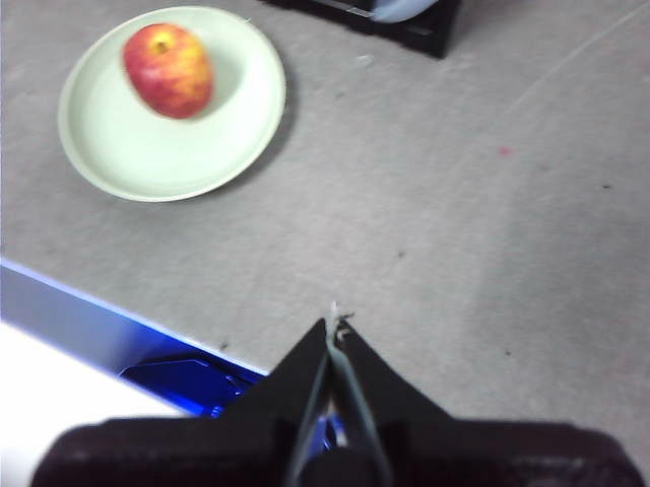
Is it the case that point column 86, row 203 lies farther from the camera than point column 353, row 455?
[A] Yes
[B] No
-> A
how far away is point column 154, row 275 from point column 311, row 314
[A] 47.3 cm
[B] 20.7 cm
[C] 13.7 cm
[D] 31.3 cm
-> C
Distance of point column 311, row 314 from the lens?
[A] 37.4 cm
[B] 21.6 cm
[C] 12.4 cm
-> A
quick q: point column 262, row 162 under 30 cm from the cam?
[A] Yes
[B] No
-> B
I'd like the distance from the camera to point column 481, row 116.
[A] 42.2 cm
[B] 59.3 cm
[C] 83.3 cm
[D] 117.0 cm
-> A
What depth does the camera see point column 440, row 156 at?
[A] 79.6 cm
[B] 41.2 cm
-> B
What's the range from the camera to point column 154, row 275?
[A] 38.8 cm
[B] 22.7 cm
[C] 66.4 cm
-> A
